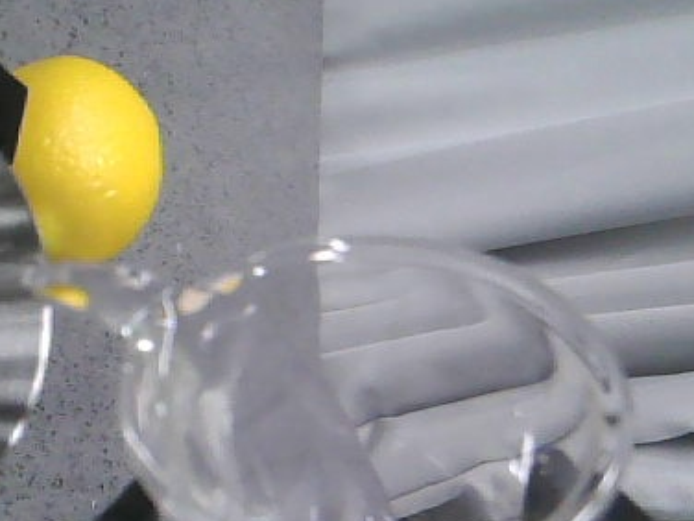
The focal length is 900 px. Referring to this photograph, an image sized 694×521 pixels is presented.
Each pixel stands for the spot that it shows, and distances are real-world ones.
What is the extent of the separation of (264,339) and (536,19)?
0.673 meters

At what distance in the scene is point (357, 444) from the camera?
0.396ft

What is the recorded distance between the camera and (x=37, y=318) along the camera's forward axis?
12.4cm

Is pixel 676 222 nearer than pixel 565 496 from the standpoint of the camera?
No

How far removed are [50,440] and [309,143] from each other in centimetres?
37.4

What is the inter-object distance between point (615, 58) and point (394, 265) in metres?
0.648

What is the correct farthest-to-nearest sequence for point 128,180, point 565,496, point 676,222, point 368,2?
point 368,2 > point 676,222 > point 128,180 > point 565,496

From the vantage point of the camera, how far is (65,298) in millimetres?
123

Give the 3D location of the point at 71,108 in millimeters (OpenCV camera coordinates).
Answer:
(-88, -49, 295)

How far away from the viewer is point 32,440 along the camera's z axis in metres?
0.367

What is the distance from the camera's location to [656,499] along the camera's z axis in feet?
1.718

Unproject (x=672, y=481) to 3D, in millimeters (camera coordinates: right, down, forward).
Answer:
(192, 130, 526)

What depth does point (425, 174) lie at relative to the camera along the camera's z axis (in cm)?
68.2

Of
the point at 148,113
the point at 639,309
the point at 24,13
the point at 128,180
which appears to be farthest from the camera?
the point at 639,309

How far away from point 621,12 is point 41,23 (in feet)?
1.542

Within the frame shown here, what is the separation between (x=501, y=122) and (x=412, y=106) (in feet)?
0.246

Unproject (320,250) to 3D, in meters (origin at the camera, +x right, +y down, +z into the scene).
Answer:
(-0.003, -0.001, 0.101)

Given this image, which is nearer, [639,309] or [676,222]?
[639,309]

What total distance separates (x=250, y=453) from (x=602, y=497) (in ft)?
0.133

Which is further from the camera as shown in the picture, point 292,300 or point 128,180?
point 128,180

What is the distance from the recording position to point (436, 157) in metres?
0.684

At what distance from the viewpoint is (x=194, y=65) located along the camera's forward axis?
538mm

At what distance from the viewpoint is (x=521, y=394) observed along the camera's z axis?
14.5 centimetres
